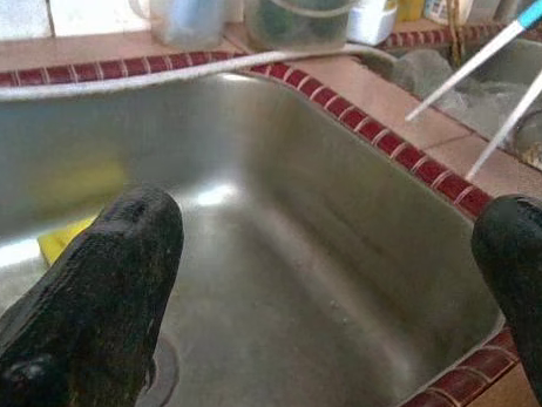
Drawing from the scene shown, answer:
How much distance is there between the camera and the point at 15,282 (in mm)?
392

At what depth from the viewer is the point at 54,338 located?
0.061 meters

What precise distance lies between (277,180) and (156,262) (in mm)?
362

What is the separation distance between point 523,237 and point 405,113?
0.308 metres

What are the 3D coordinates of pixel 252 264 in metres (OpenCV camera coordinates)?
(-0.016, 0.055, 0.437)

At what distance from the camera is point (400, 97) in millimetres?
398

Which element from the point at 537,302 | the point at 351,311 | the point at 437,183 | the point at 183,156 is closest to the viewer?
the point at 537,302

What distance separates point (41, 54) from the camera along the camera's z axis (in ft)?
1.249

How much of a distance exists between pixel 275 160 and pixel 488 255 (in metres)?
0.354

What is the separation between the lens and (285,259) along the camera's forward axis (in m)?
0.437

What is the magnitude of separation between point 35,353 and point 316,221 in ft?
1.214

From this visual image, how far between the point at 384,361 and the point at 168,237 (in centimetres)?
32.2

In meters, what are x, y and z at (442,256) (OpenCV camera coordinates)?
(0.117, 0.035, 0.314)

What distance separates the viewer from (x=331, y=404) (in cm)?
35.0

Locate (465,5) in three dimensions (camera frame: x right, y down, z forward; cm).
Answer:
(25.2, -25.7, 58.3)

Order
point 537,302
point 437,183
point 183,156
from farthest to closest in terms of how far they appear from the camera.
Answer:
point 183,156 > point 437,183 > point 537,302

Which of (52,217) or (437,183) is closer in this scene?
(437,183)

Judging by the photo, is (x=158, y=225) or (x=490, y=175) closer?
(x=158, y=225)

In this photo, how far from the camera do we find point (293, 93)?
40.5 cm

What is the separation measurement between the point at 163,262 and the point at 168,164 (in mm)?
358

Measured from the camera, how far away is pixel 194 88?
0.404 meters

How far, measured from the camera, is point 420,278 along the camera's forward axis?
1.111 ft
